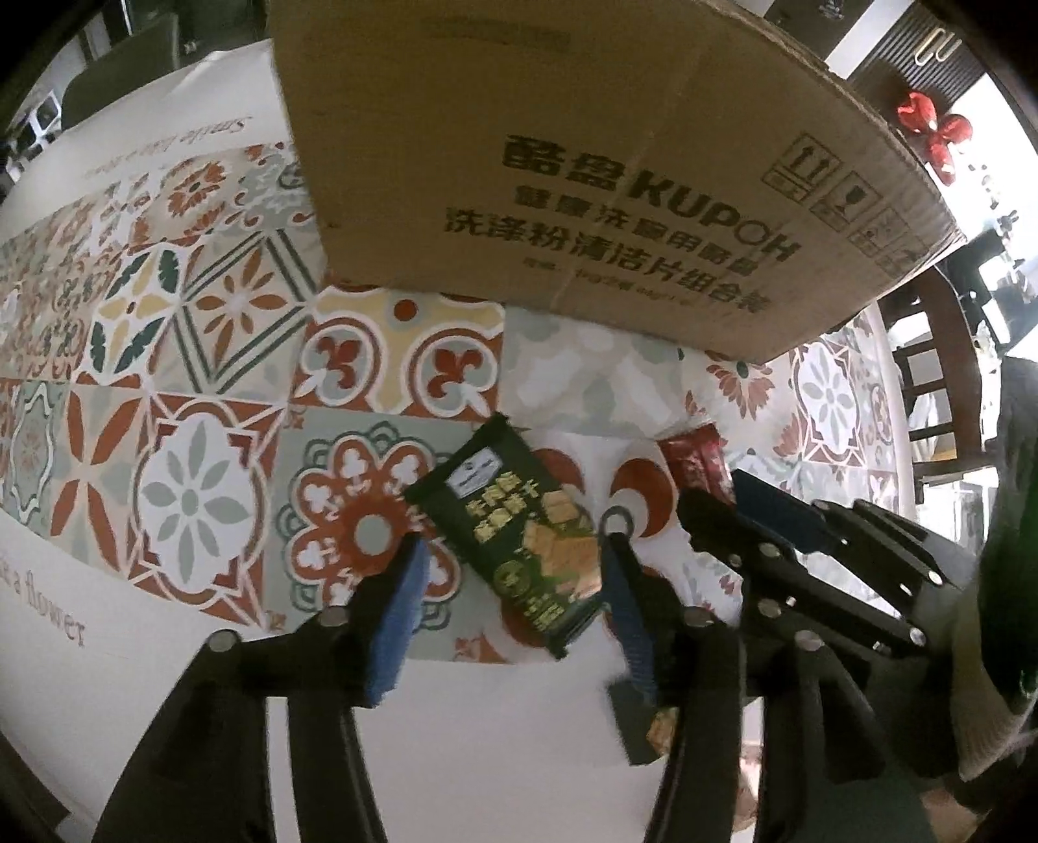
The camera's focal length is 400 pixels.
[request] Could you estimate how far the dark green flat cracker packet is from the camera, in mm? Number only.
[reply] 145
[request] Could a parallel gripper set to 30 millimetres close around the dark green flat cracker packet?
[reply] no
